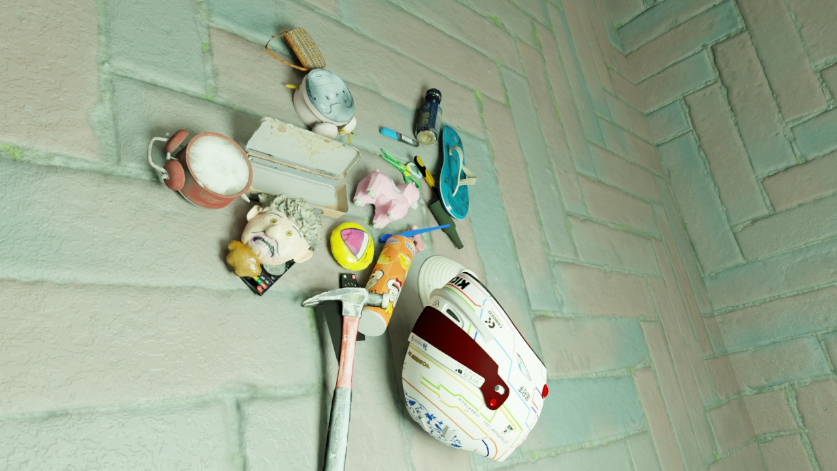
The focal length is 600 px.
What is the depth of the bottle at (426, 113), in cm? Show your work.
Edges: (433, 88), (424, 144)
Actual span parallel to the image plane ≈ 13.7 cm
Span in the image = √((433 - 424)² + (144 - 88)²) = 57 px
Depth = focal length · actual span / span in the image = 600 · 13.7 / 57 = 144.2 cm
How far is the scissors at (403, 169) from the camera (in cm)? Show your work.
Edges: (380, 155), (419, 181)
Actual span parallel to the image plane ≈ 10.4 cm
Span in the image = √((419 - 380)² + (181 - 155)²) = 47 px
Depth = focal length · actual span / span in the image = 600 · 10.4 / 47 = 132.8 cm
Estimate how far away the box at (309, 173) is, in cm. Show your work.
Edges: (245, 150), (344, 181)
Actual span parallel to the image plane ≈ 18.2 cm
Span in the image = √((344 - 245)² + (181 - 150)²) = 104 px
Depth = focal length · actual span / span in the image = 600 · 18.2 / 104 = 105.0 cm
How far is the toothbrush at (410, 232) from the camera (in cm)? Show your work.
Edges: (378, 239), (450, 226)
Actual span parallel to the image plane ≈ 15.1 cm
Span in the image = √((450 - 378)² + (239 - 226)²) = 73 px
Depth = focal length · actual span / span in the image = 600 · 15.1 / 73 = 124.1 cm
